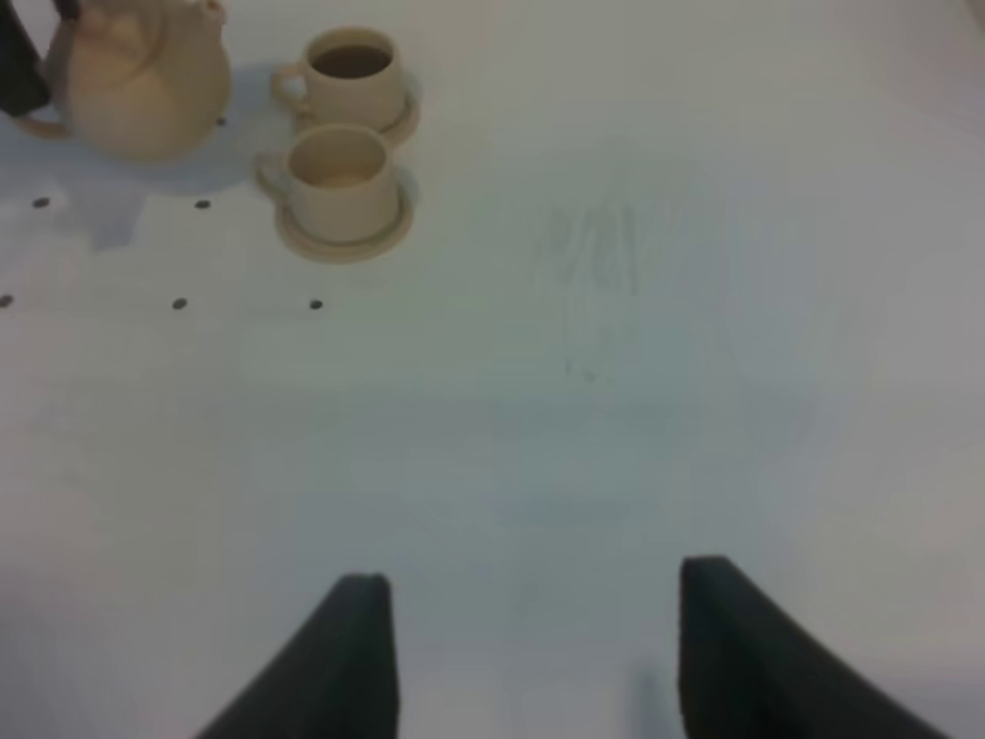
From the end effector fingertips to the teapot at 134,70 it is 0.43 m.
